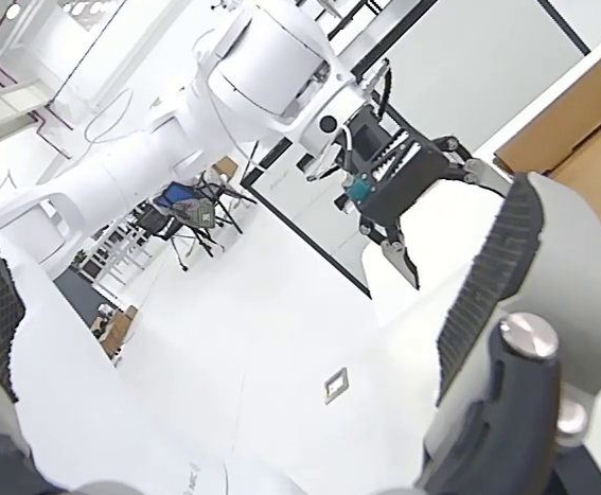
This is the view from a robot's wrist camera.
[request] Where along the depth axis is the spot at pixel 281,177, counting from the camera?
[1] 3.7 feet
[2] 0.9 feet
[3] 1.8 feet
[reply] [1]
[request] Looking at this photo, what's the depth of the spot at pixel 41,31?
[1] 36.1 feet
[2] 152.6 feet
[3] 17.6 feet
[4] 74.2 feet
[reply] [3]
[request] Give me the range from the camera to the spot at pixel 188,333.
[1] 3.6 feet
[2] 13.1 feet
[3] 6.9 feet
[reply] [2]
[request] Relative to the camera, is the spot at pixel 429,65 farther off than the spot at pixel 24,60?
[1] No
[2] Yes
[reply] [1]
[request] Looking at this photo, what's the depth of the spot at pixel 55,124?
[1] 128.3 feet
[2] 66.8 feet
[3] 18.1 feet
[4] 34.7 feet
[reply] [3]
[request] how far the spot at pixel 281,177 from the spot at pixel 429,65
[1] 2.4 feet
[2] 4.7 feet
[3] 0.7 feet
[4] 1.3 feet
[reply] [4]
